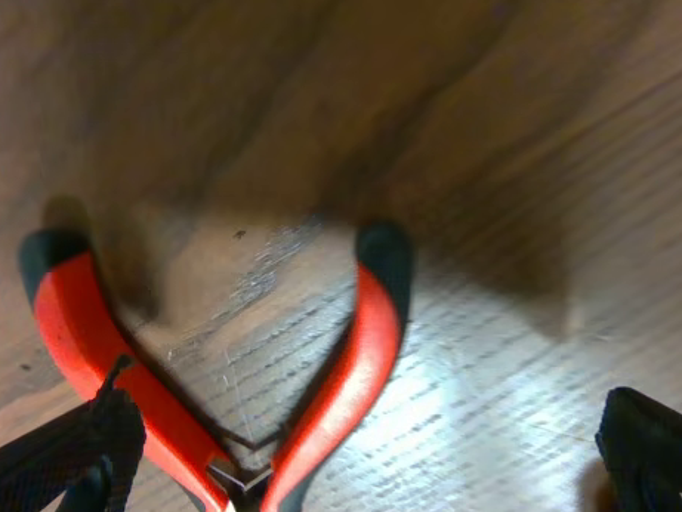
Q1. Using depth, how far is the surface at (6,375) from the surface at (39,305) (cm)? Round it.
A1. 3 cm.

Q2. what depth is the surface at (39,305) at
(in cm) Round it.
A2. 11 cm.

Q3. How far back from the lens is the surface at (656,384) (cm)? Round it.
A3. 11 cm.

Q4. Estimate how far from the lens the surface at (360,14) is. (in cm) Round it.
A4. 9 cm.

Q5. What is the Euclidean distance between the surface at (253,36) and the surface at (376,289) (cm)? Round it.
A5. 6 cm.

